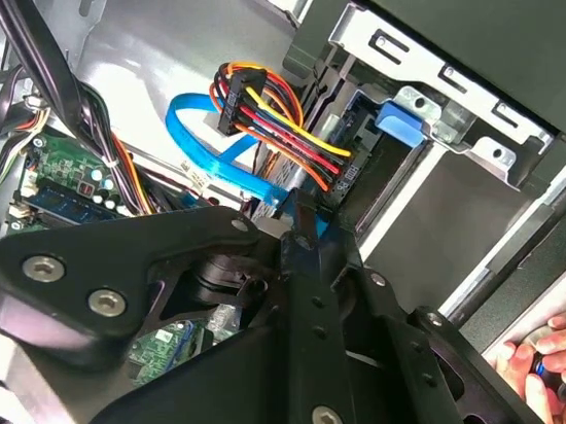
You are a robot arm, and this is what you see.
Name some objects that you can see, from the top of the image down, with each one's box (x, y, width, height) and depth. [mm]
1. black power connector: [218, 69, 50, 67], 143 mm
2. green circuit board: [26, 134, 90, 65], 288 mm
3. green circuit board: [6, 218, 41, 17], 310 mm
4. green circuit board: [128, 321, 76, 65], 380 mm

